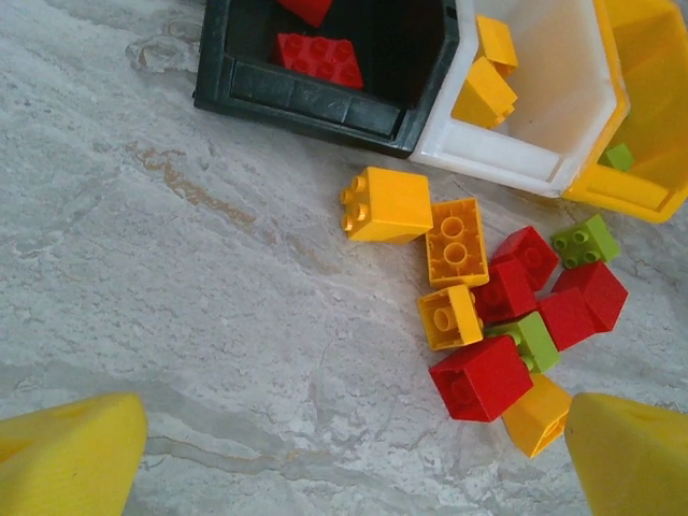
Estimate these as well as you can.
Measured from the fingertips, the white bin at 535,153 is 9.3 inches away.
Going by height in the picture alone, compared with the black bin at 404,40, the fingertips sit lower.
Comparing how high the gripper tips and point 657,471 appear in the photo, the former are higher.
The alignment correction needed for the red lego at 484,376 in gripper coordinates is 2.7 inches right and 3.1 inches down.
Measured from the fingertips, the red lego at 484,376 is 5.7 inches away.
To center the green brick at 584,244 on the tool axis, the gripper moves 6.4 inches right and 1.9 inches down.
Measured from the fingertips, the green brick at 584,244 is 10.5 inches away.
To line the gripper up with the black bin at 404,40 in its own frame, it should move 1.1 inches right and 3.2 inches up.
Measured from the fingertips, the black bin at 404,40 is 9.0 inches away.
